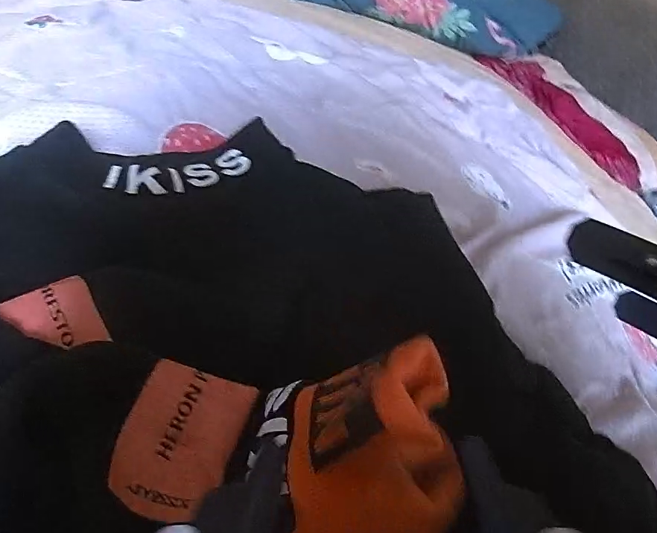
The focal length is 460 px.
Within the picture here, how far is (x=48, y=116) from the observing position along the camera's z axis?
0.851 ft

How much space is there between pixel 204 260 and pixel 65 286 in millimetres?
68

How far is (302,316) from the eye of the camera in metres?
0.213

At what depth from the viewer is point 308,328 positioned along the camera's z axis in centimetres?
21.0

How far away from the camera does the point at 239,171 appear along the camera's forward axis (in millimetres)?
280

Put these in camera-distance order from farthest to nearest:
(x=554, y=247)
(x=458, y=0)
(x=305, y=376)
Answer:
(x=458, y=0) → (x=554, y=247) → (x=305, y=376)

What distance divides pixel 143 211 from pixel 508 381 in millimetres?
217

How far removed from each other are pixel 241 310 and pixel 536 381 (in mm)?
171

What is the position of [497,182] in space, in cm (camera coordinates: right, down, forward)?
(18.6, -9.9, 48.5)

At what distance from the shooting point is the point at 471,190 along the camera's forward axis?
0.429 metres

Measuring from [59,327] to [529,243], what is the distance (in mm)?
374

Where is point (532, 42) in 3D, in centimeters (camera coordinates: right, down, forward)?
(59.6, -71.5, 119.4)

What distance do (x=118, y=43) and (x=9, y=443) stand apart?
37.7cm

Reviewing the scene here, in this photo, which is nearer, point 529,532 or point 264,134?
point 529,532

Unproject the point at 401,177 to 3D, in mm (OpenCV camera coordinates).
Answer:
(61, -78, 388)

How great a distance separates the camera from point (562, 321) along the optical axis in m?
0.338

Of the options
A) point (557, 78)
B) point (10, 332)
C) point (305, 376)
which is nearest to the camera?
point (10, 332)

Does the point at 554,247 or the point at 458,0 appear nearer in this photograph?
the point at 554,247

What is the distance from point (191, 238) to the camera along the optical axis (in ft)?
0.734

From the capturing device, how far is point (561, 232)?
0.437 meters

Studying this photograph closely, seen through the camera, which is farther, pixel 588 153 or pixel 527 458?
pixel 588 153

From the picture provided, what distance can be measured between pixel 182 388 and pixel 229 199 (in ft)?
0.425

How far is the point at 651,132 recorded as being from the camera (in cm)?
109.7
